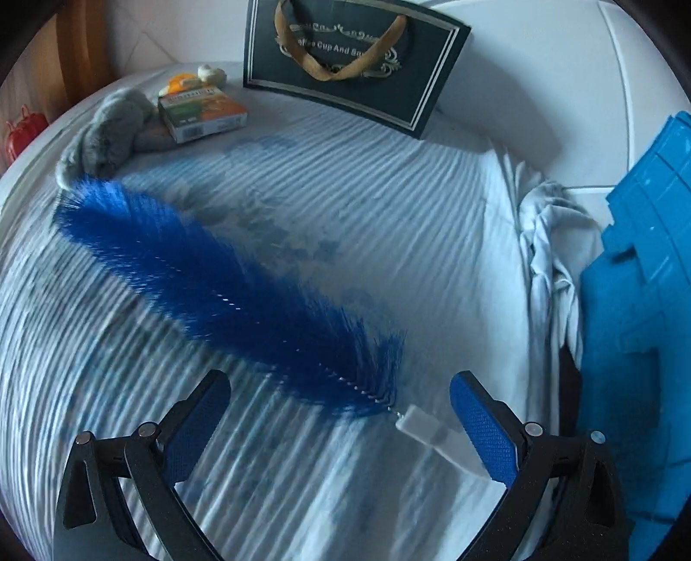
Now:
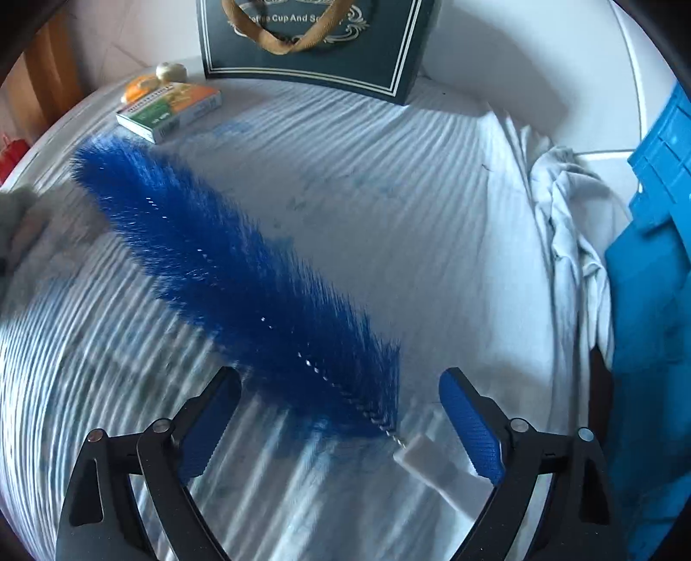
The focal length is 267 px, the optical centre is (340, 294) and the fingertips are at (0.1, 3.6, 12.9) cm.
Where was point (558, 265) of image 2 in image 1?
[535, 279]
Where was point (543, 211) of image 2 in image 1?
[527, 238]
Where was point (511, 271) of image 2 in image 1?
[498, 282]
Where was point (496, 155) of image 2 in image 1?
[493, 189]
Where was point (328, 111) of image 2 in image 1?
[358, 138]
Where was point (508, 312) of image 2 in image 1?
[493, 312]
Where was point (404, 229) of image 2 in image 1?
[420, 246]
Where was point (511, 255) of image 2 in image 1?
[499, 270]
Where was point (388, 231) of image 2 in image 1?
[406, 246]
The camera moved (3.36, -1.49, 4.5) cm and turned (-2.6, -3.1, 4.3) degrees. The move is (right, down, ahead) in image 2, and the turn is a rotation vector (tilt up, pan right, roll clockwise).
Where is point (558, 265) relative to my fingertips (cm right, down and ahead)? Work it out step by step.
Match in image 1: (535, 279)
Lens distortion: large, but it has little effect on this depth
Without the rotation = (535, 279) rotated by (2.6, 3.1, -4.3) degrees = (557, 250)
Disparity in y = 250 - 265 = -15 px
Pixels from centre = 250 - 294 = -44 px
Depth = (focal length * move down - pixels from centre * move ahead) / disparity = (267 * (-1.49) - (-44) * 4.5) / (-15) = (-397.83 - (-198)) / (-15) = -199.83 / (-15) = 13.3 cm
Right of the camera ~ 14.5 cm
Down from the camera ~ -2.0 cm
Offset = (right, down, depth) - fingertips = (14.5, -2.0, 13.3) - (0.1, 3.6, 12.9) = (14.4, -5.6, 0.4) cm
Between the fingers? no
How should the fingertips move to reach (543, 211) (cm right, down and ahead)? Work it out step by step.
Match in image 1: (527, 238)
Lens distortion: too large to triangulate
Depth by eye ~ 15.8 cm
Right of the camera ~ 16.1 cm
Down from the camera ~ -6.6 cm
Offset = (right, down, depth) - fingertips = (16.1, -6.6, 15.8) - (0.1, 3.6, 12.9) = (16.0, -10.2, 2.9) cm
Between the fingers? no
